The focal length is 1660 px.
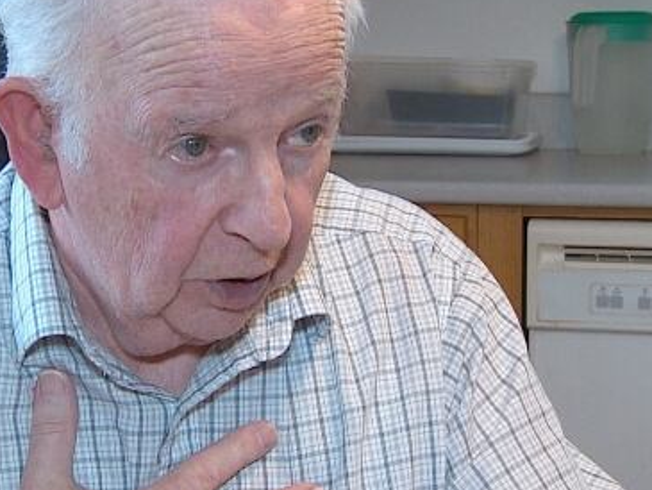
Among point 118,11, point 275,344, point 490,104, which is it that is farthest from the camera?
point 490,104

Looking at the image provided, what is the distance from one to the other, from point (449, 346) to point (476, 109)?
1775 millimetres

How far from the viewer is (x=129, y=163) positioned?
44.0 inches

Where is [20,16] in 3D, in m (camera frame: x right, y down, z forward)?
(-0.21, -0.15, 1.13)

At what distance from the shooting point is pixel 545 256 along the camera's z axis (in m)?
2.67

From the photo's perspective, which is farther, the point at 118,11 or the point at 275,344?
the point at 275,344

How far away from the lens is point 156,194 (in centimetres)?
112

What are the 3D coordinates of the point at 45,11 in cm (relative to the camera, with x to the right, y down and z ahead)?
(-19, -15, 111)

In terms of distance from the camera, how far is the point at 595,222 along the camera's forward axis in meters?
2.66

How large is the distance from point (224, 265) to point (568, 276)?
62.3 inches

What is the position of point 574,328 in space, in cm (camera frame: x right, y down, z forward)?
(40, 13, 266)

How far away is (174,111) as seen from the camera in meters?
1.08

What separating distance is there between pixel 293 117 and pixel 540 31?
226 cm

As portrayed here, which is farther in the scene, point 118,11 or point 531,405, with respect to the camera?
point 531,405

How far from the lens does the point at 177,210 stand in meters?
1.12

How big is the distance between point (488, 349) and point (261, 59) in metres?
0.39

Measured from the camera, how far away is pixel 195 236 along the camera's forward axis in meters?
1.13

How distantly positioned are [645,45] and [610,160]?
236mm

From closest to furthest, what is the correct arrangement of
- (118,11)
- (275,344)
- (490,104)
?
1. (118,11)
2. (275,344)
3. (490,104)

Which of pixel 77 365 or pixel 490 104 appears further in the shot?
pixel 490 104

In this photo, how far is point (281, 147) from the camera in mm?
1116

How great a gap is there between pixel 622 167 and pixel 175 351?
1.77 metres

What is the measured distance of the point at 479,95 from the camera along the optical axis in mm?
3074
